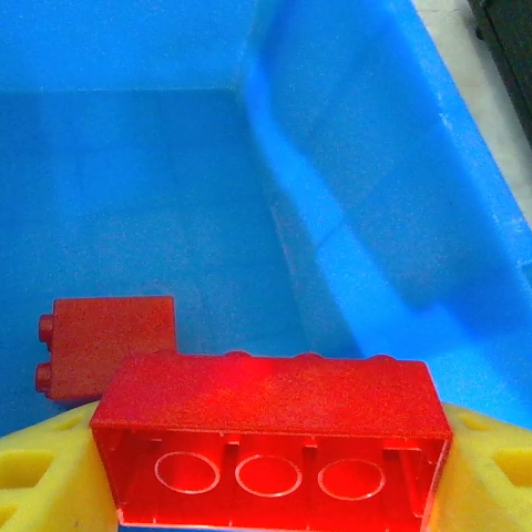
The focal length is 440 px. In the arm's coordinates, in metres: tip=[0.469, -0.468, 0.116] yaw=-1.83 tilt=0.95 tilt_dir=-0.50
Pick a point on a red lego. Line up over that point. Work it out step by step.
Red lego: pixel (235, 440)
Where the gripper would land: (271, 432)
Gap right in the picture ≈ -0.013 m
Gap up in the picture ≈ -0.003 m
Picture right, in the arm's axes = (cos(yaw), sin(yaw)) = (cos(-1.83), sin(-1.83)) = (-0.256, -0.967)
Picture up, in the arm's axes = (-sin(yaw), cos(yaw)) = (0.967, -0.256)
Move = gap right · picture right + gap up · picture up = -0.013 · (-0.256, -0.967) + (-0.003) · (0.967, -0.256) = (0.000, 0.013) m
New position = tip + move = (0.469, -0.468) + (0.000, 0.013) = (0.469, -0.455) m
Length of the move = √(0.000² + 0.013²) = 0.013 m
Already lined up (within 0.02 m)? 0.013 < 0.02, so yes
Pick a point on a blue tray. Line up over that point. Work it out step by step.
Blue tray: pixel (272, 163)
Where the gripper would land: (271, 432)
Gap right in the picture ≈ 0.021 m
Gap up in the picture ≈ 0.126 m
Picture right, in the arm's axes = (cos(yaw), sin(yaw)) = (cos(-1.83), sin(-1.83)) = (-0.256, -0.967)
Picture up, in the arm's axes = (-sin(yaw), cos(yaw)) = (0.967, -0.256)
Move = gap right · picture right + gap up · picture up = 0.021 · (-0.256, -0.967) + 0.126 · (0.967, -0.256) = (0.116, -0.053) m
New position = tip + move = (0.469, -0.468) + (0.116, -0.053) = (0.585, -0.521) m
Length of the move = √(0.116² + (-0.053)²) = 0.128 m
Already lined up (within 0.02 m)? 0.128 ≥ 0.02, so no
